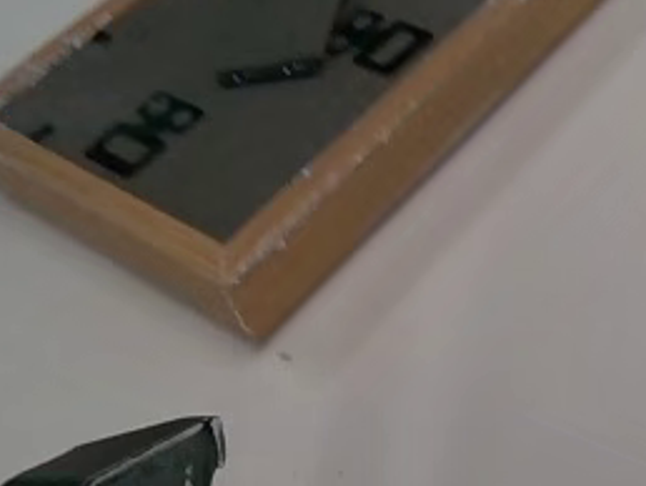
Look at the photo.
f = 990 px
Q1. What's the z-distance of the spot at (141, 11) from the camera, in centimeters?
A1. around 29.2 centimeters

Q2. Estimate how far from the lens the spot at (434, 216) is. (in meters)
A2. around 0.237 meters

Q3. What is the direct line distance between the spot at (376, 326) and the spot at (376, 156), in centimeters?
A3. around 3.8 centimeters

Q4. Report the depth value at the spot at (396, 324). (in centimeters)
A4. around 21.8 centimeters

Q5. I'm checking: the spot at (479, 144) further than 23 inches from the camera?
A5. no

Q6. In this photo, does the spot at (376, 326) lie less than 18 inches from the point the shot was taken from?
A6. yes

